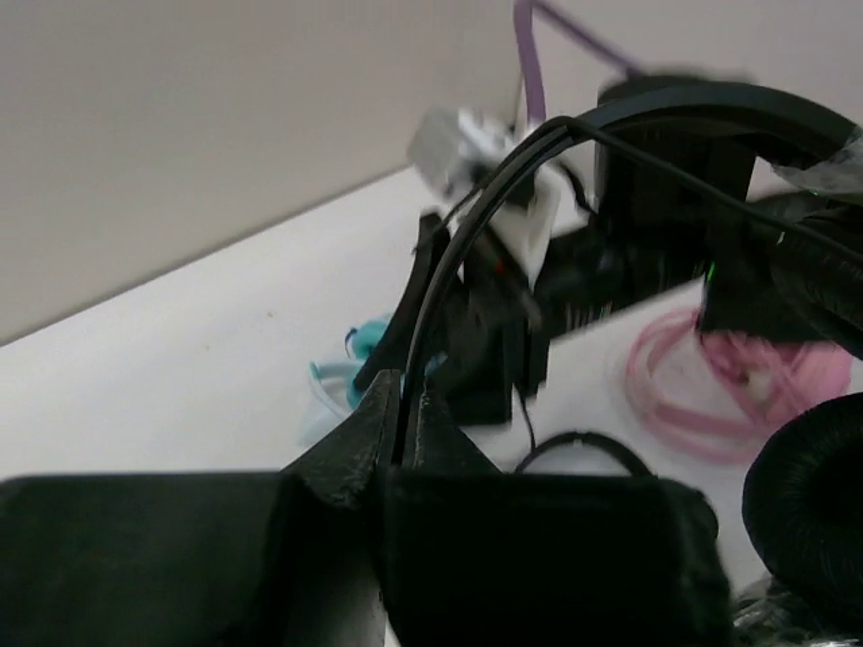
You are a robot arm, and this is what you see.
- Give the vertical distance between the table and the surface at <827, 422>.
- 358 mm
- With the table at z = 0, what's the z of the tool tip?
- 371 mm
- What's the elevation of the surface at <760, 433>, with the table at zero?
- 24 mm
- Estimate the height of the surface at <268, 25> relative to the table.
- 262 mm
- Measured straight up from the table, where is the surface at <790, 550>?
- 346 mm
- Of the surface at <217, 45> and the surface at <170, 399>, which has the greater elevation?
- The surface at <217, 45>
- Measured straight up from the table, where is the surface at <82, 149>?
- 189 mm
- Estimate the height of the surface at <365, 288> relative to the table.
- 0 mm
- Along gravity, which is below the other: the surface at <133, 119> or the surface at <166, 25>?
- The surface at <133, 119>
